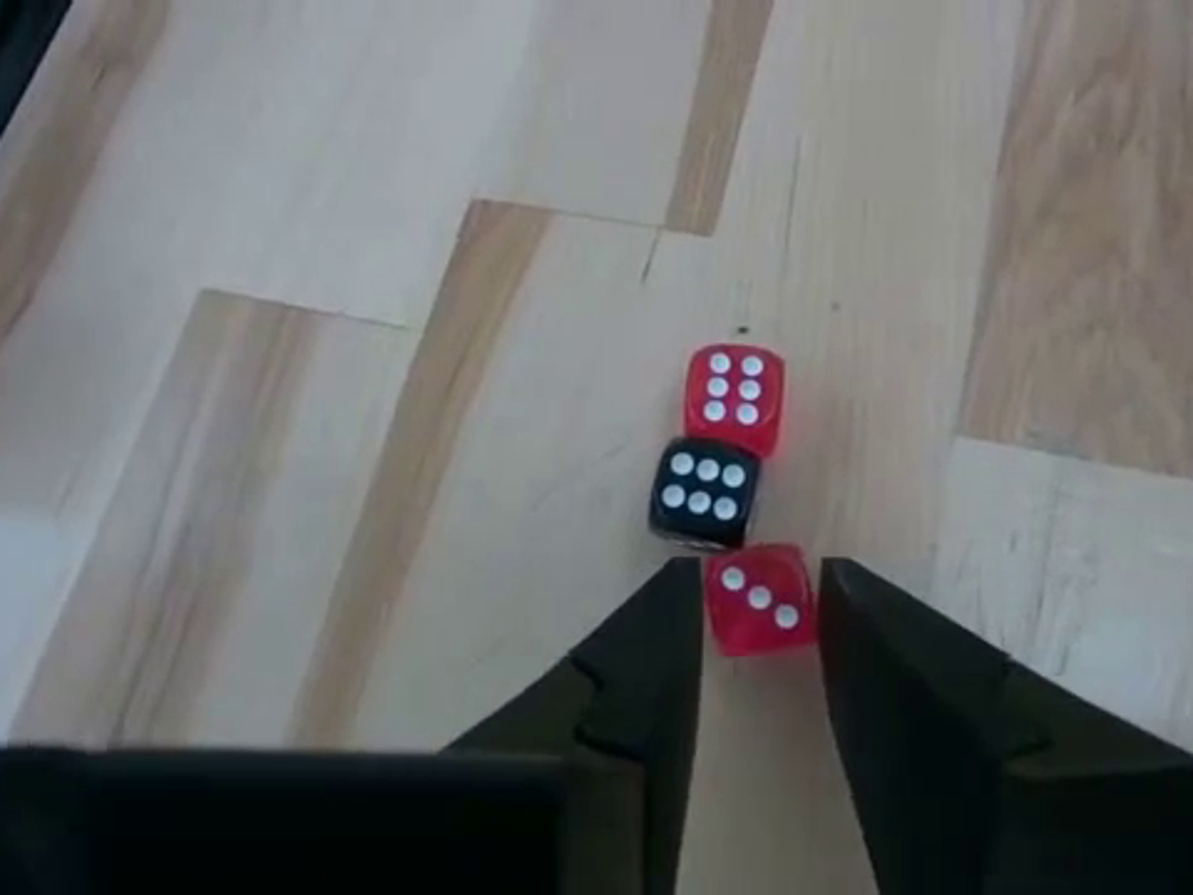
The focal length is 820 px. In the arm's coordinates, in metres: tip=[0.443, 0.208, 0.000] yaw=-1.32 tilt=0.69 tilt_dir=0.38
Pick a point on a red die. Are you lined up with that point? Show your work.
Red die: pixel (734, 394)
Where the gripper would land if lowered vertically: (770, 591)
Gap right in the picture ≈ -0.004 m
Gap up in the picture ≈ 0.027 m
Picture right, in the arm's axes = (cos(yaw), sin(yaw)) = (cos(-1.32), sin(-1.32)) = (0.248, -0.969)
Picture up, in the arm's axes = (-sin(yaw), cos(yaw)) = (0.969, 0.248)
Move = gap right × picture right + gap up × picture up = -0.004 × (0.248, -0.969) + 0.027 × (0.969, 0.248) = (0.025, 0.011) m
Target = tip + move = (0.443, 0.208) + (0.025, 0.011) = (0.468, 0.219) m
Length of the move = √(0.025² + 0.011²) = 0.027 m
Lined up (within 0.02 m)? 0.027 ≥ 0.02, so no
